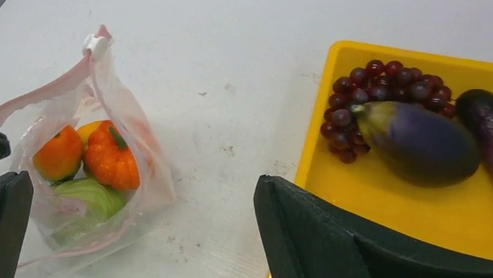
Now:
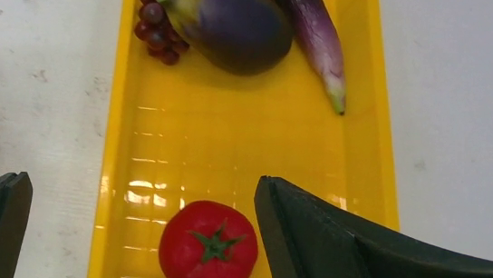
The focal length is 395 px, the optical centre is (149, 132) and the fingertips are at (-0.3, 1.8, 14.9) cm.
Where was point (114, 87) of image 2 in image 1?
[297, 174]
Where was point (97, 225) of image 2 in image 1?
out of view
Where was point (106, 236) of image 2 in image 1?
out of view
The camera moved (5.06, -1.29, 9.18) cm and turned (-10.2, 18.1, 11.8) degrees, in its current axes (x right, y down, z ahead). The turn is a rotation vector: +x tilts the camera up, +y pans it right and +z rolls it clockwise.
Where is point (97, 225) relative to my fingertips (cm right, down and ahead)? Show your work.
In image 1: out of view, so can't triangulate
Estimated depth ≈ 31.6 cm
Right of the camera = (x - centre x) * depth / focal length = (97 - 149) * 31.6 / 395 = -4.2 cm
Down from the camera = (y - centre y) * depth / focal length = (225 - 132) * 31.6 / 395 = 7.4 cm
Offset = (right, down, depth) - fingertips = (-4.2, 7.4, 31.6) - (-0.3, 1.8, 14.9) = (-3.9, 5.6, 16.7) cm
Between the fingers? no
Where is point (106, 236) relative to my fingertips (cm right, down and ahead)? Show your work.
In image 1: out of view, so can't triangulate
Estimated depth ≈ 31.5 cm
Right of the camera = (x - centre x) * depth / focal length = (106 - 149) * 31.5 / 395 = -3.4 cm
Down from the camera = (y - centre y) * depth / focal length = (236 - 132) * 31.5 / 395 = 8.3 cm
Offset = (right, down, depth) - fingertips = (-3.4, 8.3, 31.5) - (-0.3, 1.8, 14.9) = (-3.1, 6.5, 16.6) cm
Between the fingers? no
